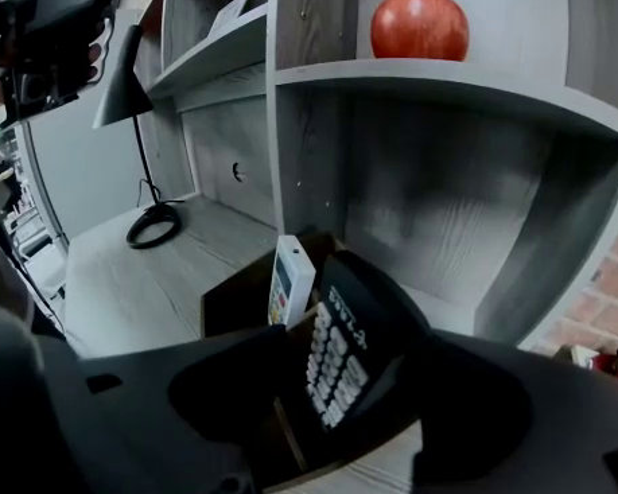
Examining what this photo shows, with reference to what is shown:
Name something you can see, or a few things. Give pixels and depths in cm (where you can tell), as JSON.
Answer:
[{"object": "white remote", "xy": [288, 279], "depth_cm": 16.5}, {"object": "black remote", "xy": [344, 347]}]

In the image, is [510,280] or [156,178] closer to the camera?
[510,280]

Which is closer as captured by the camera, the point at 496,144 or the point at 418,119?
the point at 496,144

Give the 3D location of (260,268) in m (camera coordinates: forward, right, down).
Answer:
(0.229, -0.055, 0.024)

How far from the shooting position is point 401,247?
0.944ft

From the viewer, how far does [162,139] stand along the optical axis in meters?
0.53

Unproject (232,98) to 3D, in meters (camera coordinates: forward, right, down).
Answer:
(0.350, -0.168, -0.297)

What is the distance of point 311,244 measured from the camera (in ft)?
0.76

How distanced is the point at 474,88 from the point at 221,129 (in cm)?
52.4

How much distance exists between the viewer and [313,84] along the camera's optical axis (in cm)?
13.6

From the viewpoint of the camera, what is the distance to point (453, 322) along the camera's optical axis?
0.812 ft

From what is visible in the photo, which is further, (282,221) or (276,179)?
(282,221)

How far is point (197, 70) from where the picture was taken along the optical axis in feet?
0.86

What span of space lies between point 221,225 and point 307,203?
336mm

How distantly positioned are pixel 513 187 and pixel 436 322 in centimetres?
21.0

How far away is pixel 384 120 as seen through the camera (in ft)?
0.70

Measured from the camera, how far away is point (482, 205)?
0.18 m

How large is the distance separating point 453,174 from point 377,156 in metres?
0.10
